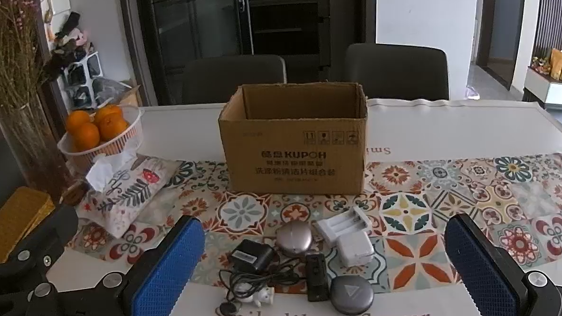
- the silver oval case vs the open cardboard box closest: the silver oval case
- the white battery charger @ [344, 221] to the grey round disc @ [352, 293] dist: 13.8 centimetres
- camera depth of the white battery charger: 44.3 centimetres
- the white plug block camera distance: 37.5 centimetres
